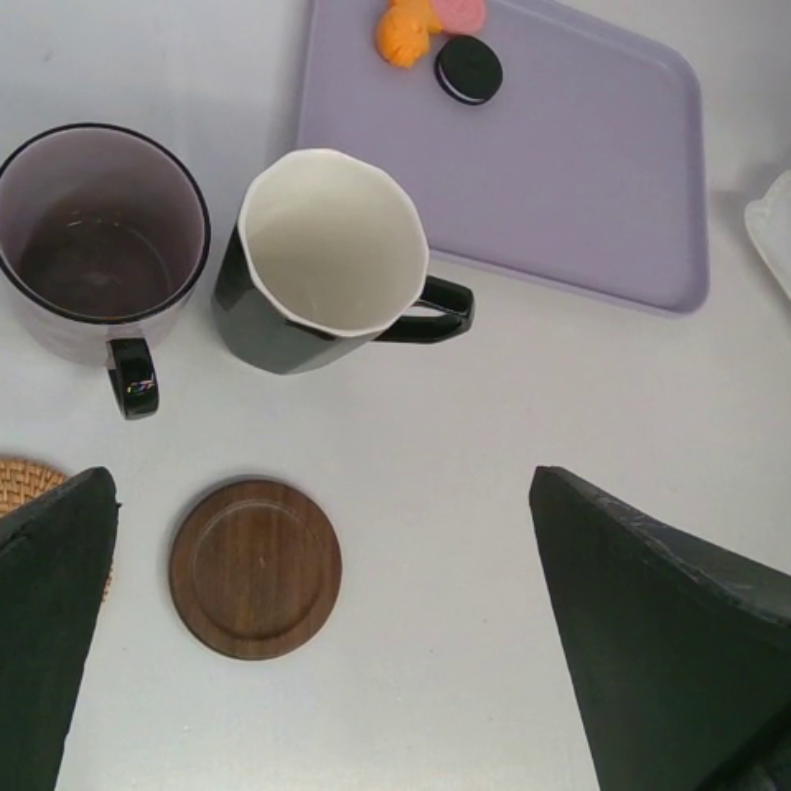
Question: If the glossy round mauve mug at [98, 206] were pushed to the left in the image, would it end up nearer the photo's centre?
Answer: No.

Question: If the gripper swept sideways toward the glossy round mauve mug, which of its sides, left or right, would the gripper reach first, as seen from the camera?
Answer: Right.

